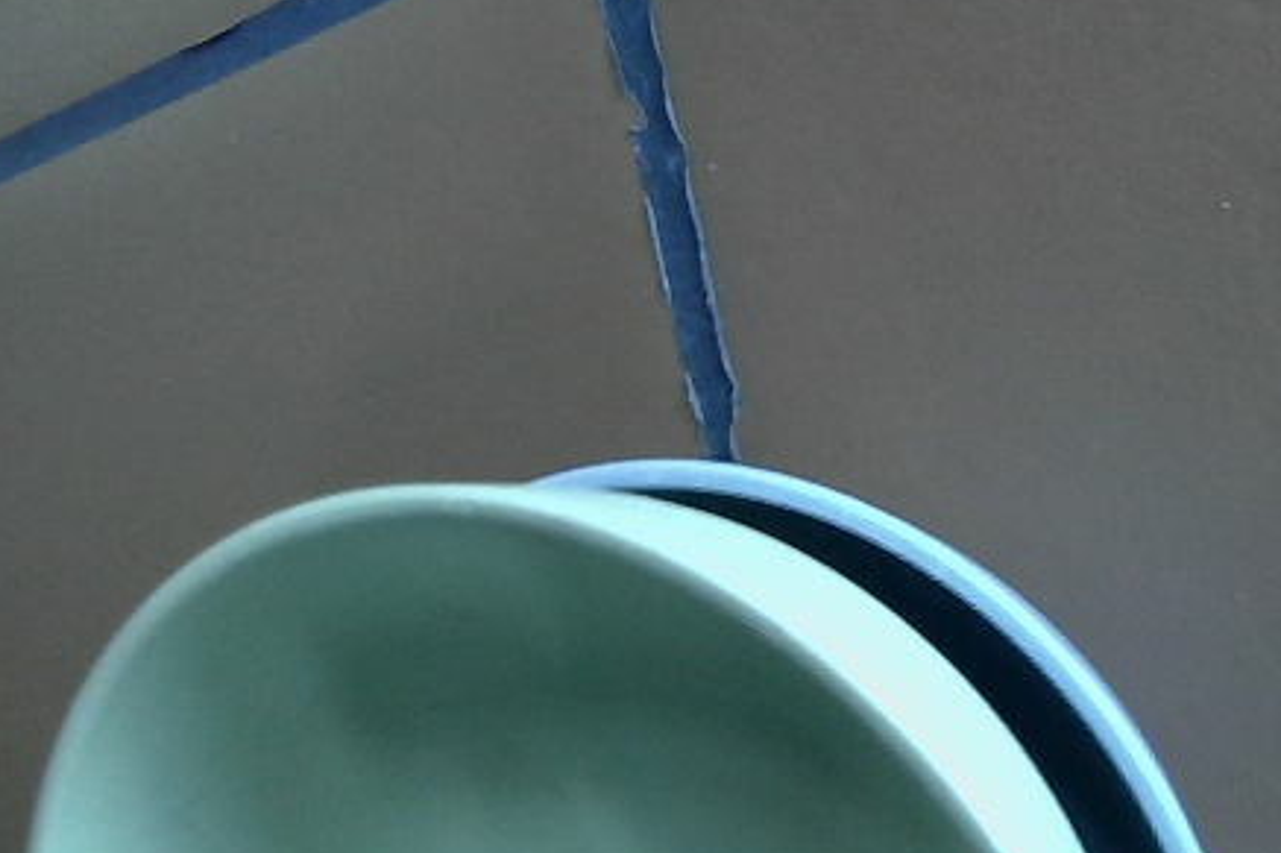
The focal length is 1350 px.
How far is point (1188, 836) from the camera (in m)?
0.199
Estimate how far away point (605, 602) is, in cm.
18.2
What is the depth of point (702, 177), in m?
0.236
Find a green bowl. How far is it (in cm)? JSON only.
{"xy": [458, 778], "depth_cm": 18.9}
